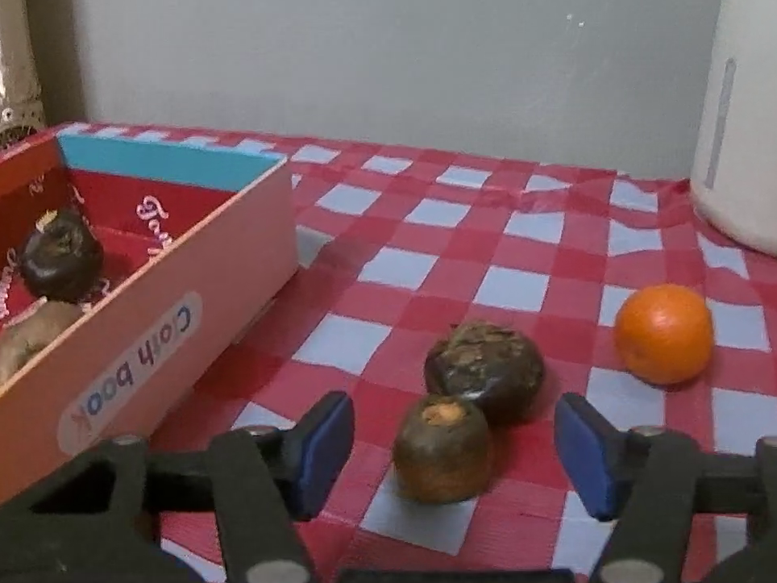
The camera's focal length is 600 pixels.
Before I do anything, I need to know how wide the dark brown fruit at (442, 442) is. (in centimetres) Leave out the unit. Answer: 2.9
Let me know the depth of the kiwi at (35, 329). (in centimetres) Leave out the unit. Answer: 14.6
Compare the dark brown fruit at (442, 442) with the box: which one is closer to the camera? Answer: dark brown fruit
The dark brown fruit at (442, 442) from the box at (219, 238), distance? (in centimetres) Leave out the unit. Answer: 11.1
